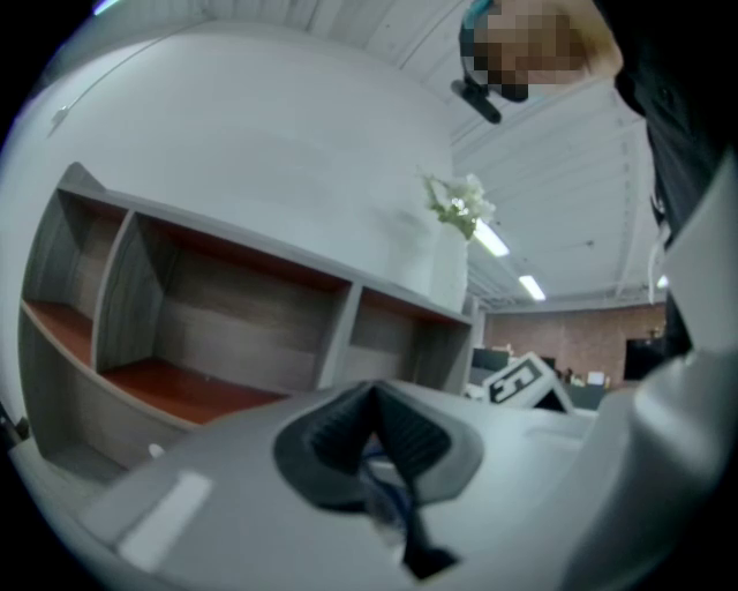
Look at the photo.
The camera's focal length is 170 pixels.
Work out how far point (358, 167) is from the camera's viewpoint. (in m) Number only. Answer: 0.393
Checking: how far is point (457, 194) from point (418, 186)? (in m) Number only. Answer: 0.208
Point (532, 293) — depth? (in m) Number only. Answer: 2.724
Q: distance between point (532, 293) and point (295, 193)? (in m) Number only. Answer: 4.130
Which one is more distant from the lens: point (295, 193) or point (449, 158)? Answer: point (449, 158)
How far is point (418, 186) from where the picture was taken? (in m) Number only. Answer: 0.494
